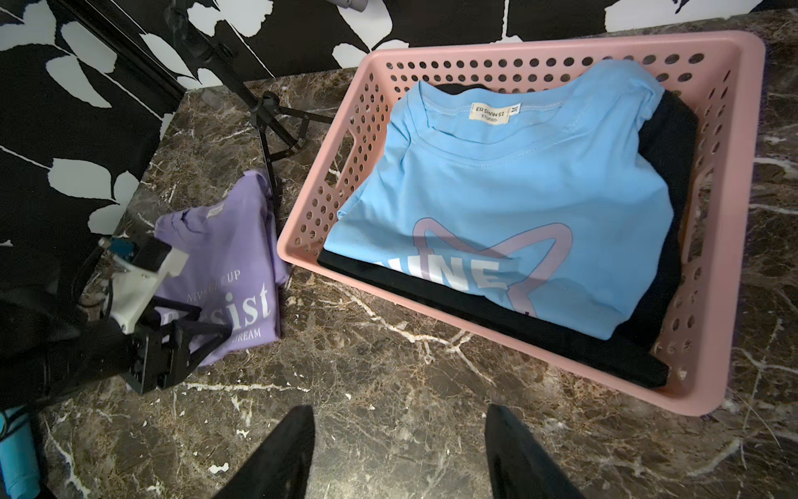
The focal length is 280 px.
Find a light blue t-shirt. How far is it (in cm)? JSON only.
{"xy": [525, 212], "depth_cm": 24.3}
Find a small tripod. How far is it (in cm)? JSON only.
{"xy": [212, 58], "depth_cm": 29.9}
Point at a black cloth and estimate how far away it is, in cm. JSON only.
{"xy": [619, 356], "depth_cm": 17.3}
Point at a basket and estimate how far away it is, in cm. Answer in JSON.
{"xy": [708, 66], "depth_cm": 21.5}
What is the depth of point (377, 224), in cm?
27.9
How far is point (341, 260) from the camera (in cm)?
26.0
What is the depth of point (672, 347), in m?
0.184
